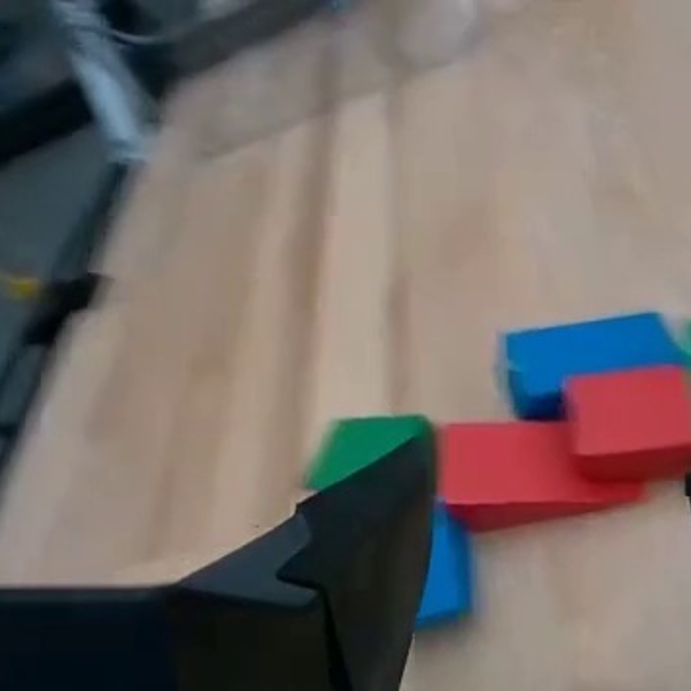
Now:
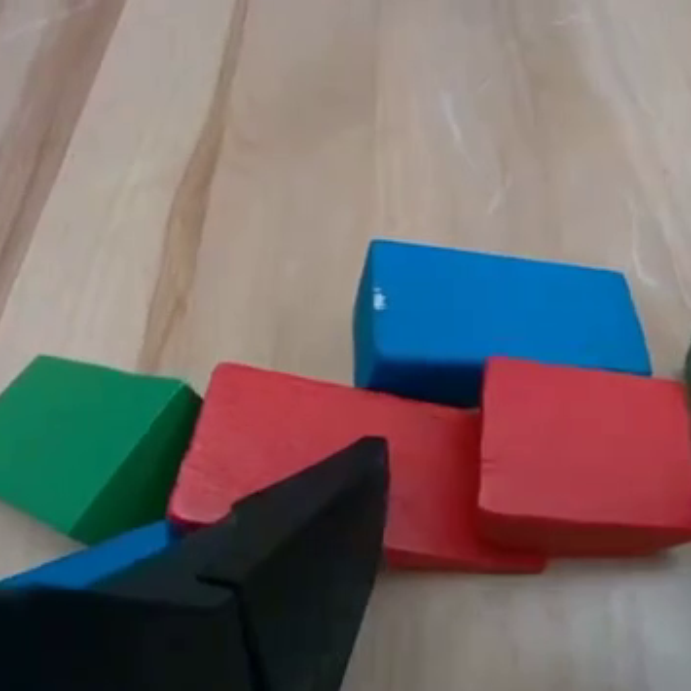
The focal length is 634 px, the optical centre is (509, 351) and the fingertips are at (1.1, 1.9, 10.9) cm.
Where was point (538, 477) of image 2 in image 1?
[608, 434]
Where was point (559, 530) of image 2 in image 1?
[627, 460]
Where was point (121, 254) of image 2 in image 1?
[365, 356]
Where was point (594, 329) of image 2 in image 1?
[641, 347]
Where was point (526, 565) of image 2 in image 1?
[616, 488]
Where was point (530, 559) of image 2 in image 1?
[618, 484]
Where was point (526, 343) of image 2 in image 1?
[602, 365]
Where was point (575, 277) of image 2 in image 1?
[627, 322]
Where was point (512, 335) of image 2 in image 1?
[595, 364]
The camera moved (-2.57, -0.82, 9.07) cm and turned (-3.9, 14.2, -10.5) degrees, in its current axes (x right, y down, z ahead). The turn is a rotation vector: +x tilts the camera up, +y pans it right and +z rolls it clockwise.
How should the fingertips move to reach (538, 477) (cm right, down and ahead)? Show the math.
Match in image 1: (608, 434)
Lens distortion: small
Corrected for the turn = (608, 434) rotated by (3.9, -14.2, 10.5) degrees = (438, 392)
Parallax in x = 438 - 538 = -100 px
Pixels from centre = 438 - 509 = -71 px
Depth = (focal length × move right - pixels from centre × move ahead) / parallax = (634 × (-2.57) - (-71) × 9.07) / (-100) = (-1629.38 - (-643.97)) / (-100) = -985.41 / (-100) = 9.9 cm
Right of the camera = (x - centre x) × depth / focal length = (538 - 509) × 9.9 / 634 = 0.5 cm
Down from the camera = (y - centre y) × depth / focal length = (477 - 351) × 9.9 / 634 = 2.0 cm
From the fingertips = (right, down, depth) - fingertips = (0.5, 2.0, 9.9) - (1.1, 1.9, 10.9) = (-0.6, 0.1, -1.0) cm
Would closing now pinch that exact spot? yes
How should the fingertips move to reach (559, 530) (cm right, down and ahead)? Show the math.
Match in image 1: (627, 460)
Lens distortion: small
Corrected for the turn = (627, 460) rotated by (3.9, -14.2, 10.5) degrees = (452, 420)
Parallax in y = 420 - 530 = -110 px
Pixels from centre = 420 - 351 = 69 px
Depth = (focal length × move down - pixels from centre × move ahead) / parallax = (634 × (-0.82) - 69 × 9.07) / (-110) = (-519.88 - 625.83) / (-110) = -1145.71 / (-110) = 10.4 cm
Right of the camera = (x - centre x) × depth / focal length = (559 - 509) × 10.4 / 634 = 0.8 cm
Down from the camera = (y - centre y) × depth / focal length = (530 - 351) × 10.4 / 634 = 2.9 cm
From the fingertips = (right, down, depth) - fingertips = (0.8, 2.9, 10.4) - (1.1, 1.9, 10.9) = (-0.3, 1.0, -0.5) cm
Would closing now pinch that exact spot? yes
